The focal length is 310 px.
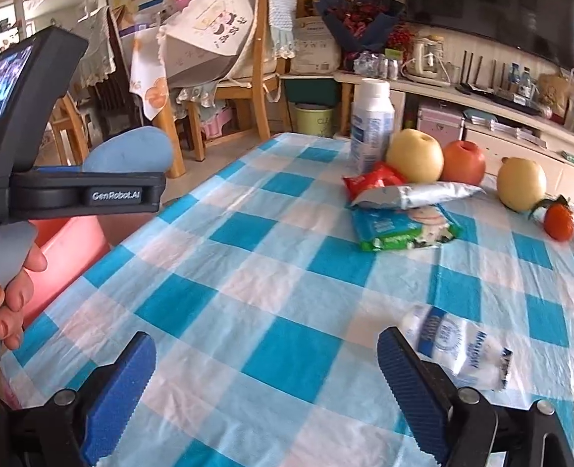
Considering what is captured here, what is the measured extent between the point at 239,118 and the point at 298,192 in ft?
5.775

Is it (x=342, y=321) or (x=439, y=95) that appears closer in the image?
(x=342, y=321)

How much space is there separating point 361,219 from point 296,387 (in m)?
0.196

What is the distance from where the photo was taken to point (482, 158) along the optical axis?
360 millimetres

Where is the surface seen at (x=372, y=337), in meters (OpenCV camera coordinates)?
(0.065, 0.078, 0.214)

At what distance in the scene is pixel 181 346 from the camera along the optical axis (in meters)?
0.209

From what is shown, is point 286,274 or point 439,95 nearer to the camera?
point 286,274

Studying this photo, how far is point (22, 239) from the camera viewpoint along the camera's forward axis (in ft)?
0.407

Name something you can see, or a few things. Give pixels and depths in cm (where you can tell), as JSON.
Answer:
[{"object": "silver-white packet", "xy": [414, 195], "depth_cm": 27.4}, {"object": "red snack bag", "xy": [370, 180]}, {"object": "apple", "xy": [464, 163], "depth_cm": 36.3}, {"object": "checked tablecloth", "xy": [271, 284], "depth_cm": 26.1}, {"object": "crumpled white wrapper", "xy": [461, 349], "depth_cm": 17.7}, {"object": "white-blue bottle", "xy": [372, 126], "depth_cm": 37.8}]

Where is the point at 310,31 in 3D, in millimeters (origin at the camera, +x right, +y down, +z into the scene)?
(145, -1082, 1364)

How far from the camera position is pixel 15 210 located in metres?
0.097

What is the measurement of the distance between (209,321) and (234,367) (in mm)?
47

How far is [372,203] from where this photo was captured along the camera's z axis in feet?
1.022

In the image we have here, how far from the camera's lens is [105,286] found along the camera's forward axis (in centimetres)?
25.7

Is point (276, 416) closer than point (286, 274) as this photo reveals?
Yes

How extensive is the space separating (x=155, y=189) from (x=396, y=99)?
137.1 cm

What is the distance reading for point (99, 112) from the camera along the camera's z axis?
4.601ft

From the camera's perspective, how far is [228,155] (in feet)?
5.460
